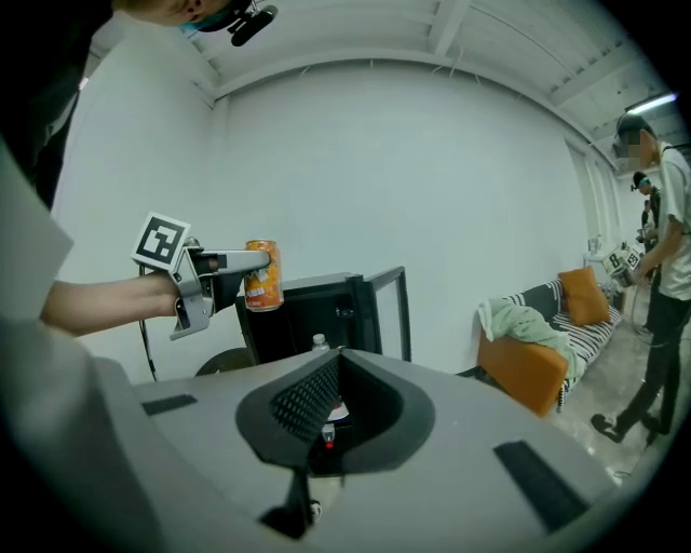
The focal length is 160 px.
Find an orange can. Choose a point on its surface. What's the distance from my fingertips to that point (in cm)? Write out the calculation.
Where the fingertips would meet: at (332, 349), depth ≈ 10.7 cm
Orange can: at (262, 291), depth ≈ 24.3 cm
Ahead = object depth − fingertip depth = 24.3 − 10.7 = 13.6 cm
Right of the fingertips ≈ -11.8 cm
Down from the fingertips ≈ -2.4 cm
Total distance = √(ahead² + right² + down²) = √(13.6² + (-11.8)² + (-2.4)²) = 18.2 cm
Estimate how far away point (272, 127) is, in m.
0.925
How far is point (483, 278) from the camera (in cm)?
94.7
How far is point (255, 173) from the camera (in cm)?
96.1
